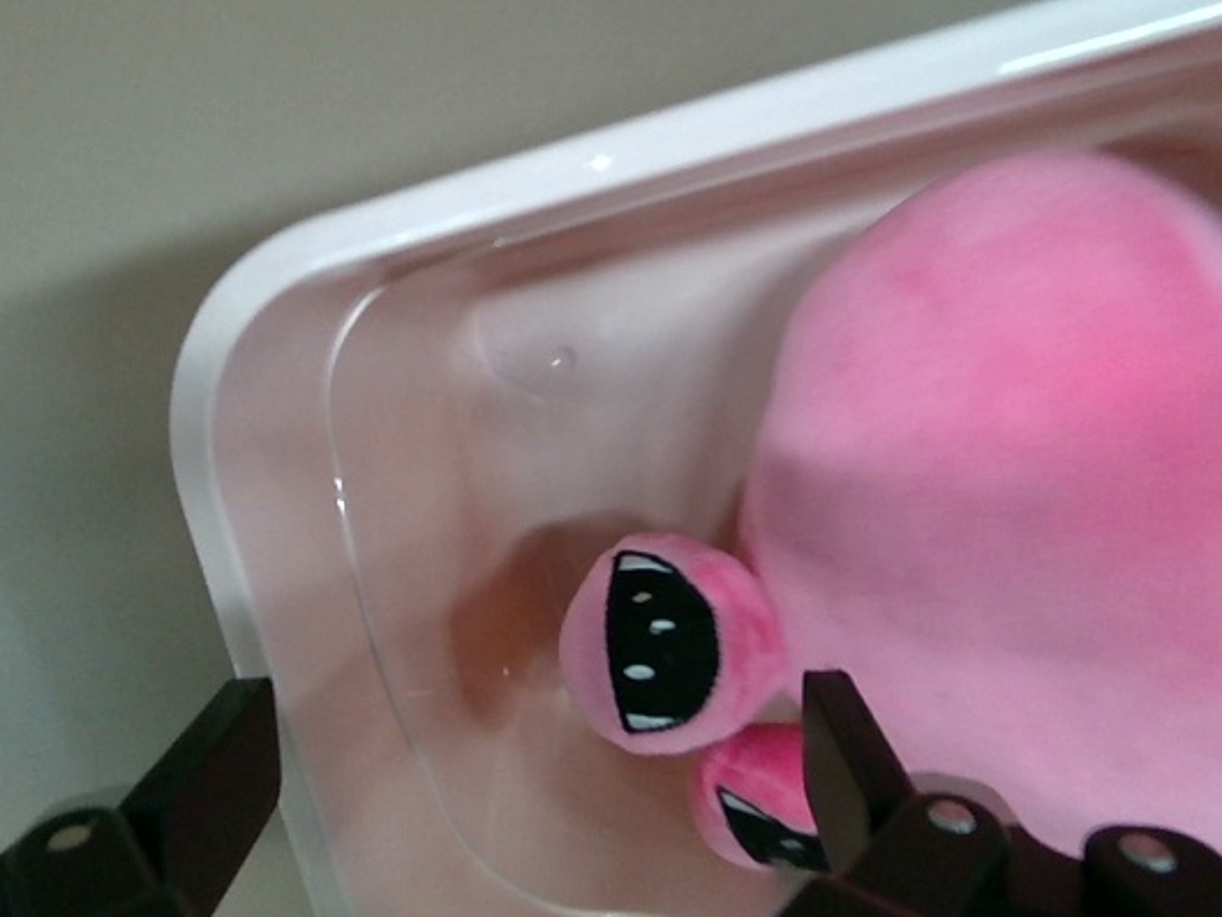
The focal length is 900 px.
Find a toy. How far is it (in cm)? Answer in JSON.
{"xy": [1040, 507], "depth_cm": 18.8}
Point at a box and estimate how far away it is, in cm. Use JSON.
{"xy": [481, 373], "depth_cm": 33.8}
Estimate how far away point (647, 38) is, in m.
0.312
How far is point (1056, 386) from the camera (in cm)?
18.7
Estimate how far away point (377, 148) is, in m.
0.343
